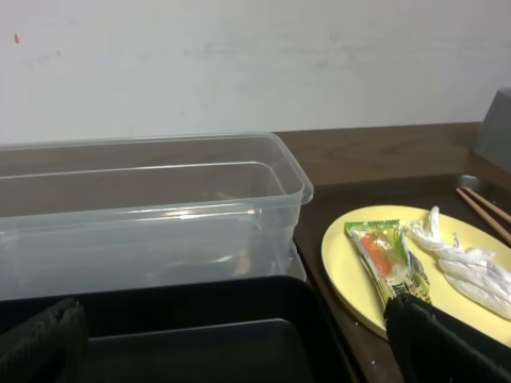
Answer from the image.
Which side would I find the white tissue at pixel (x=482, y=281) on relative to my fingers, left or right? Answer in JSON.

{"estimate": "right"}

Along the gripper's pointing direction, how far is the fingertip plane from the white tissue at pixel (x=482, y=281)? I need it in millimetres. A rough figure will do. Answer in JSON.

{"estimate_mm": 156}

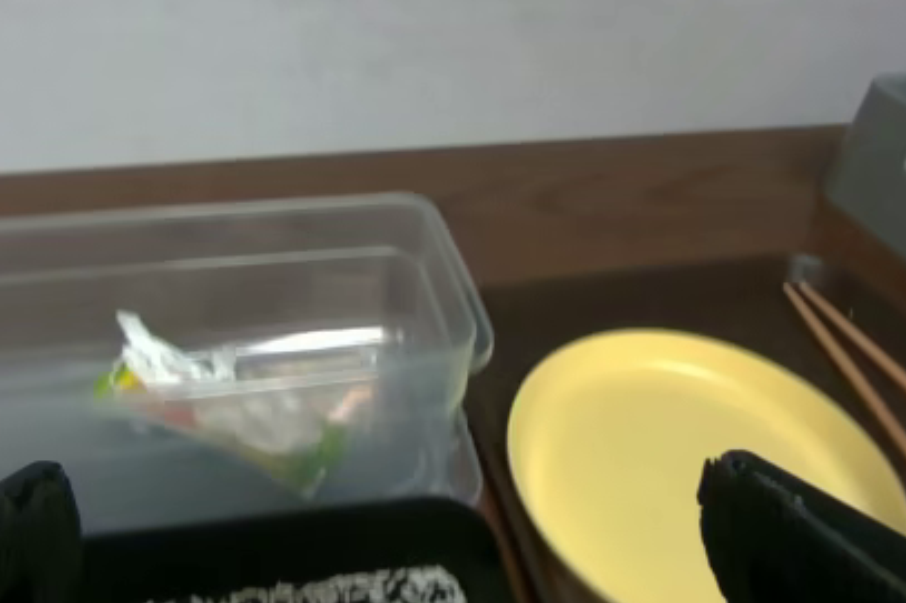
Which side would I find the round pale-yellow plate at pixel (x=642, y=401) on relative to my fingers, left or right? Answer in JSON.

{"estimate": "right"}

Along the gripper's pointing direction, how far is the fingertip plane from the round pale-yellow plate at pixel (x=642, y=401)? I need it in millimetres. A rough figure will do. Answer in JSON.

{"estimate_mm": 249}

